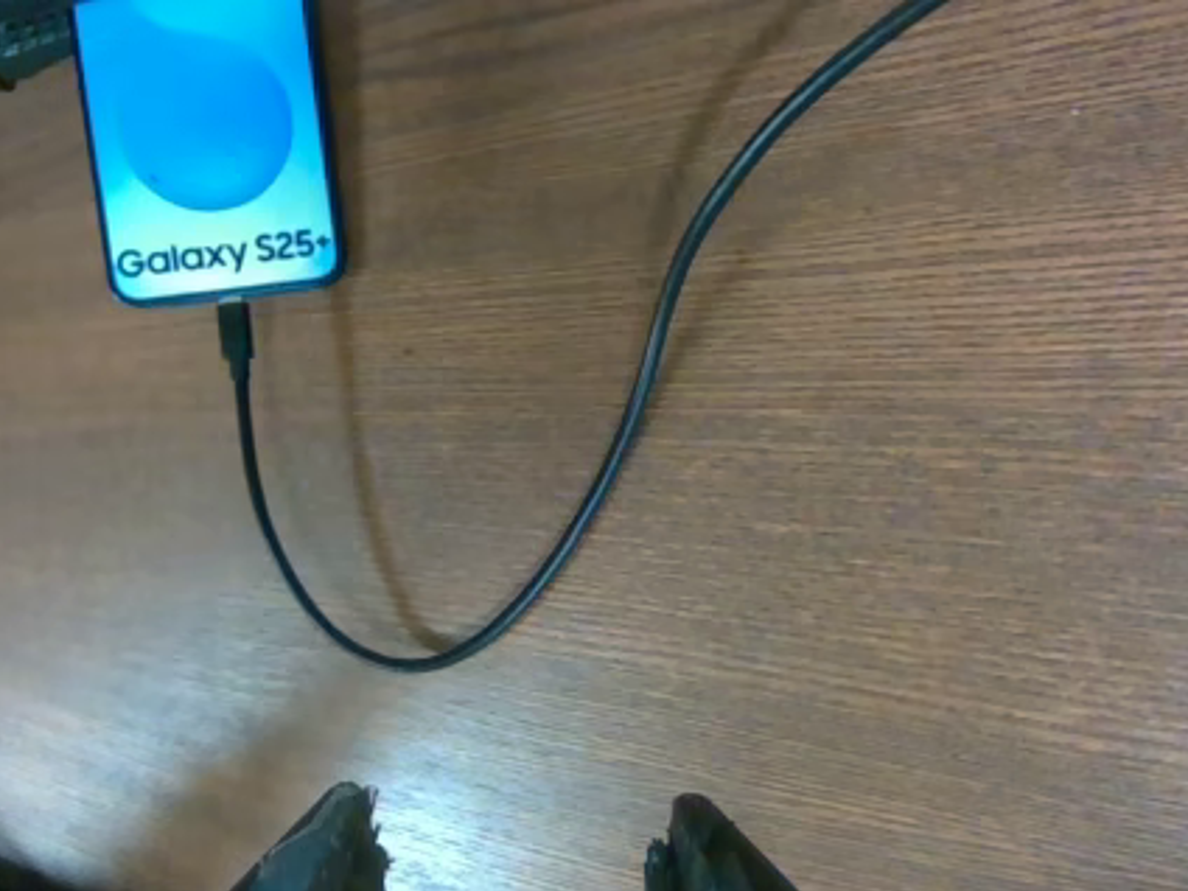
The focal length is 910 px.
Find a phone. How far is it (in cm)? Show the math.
Pixel: (200, 68)
Edges: (93, 157), (330, 130)
Size in the image = √((330 - 93)² + (157 - 130)²) = 239 px
Actual size ≈ 7.1 cm
Depth = focal length · actual size / size in the image = 910 · 7.1 / 239 = 27.0 cm
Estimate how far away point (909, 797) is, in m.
0.217
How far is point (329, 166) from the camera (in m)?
0.288
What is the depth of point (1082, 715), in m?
0.198
